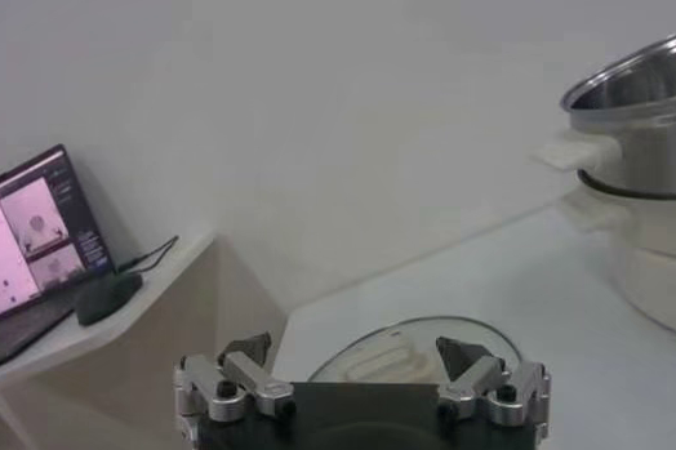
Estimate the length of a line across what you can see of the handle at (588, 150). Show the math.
Actual size ≈ 7.0 cm
Edges: (537, 150), (621, 150)
Size in pixels = 621 - 537 = 84 px
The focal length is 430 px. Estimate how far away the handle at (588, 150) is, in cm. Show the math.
Distance from the camera = focal length * actual size / size in pixels = 430 * 7.0 / 84 = 35.8 cm
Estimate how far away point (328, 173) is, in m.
0.725
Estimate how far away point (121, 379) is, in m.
0.891
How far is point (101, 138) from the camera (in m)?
0.732
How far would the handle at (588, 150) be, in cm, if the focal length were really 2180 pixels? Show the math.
Distance from the camera = focal length * actual size / size in pixels = 2180 * 7.0 / 84 = 181.7 cm
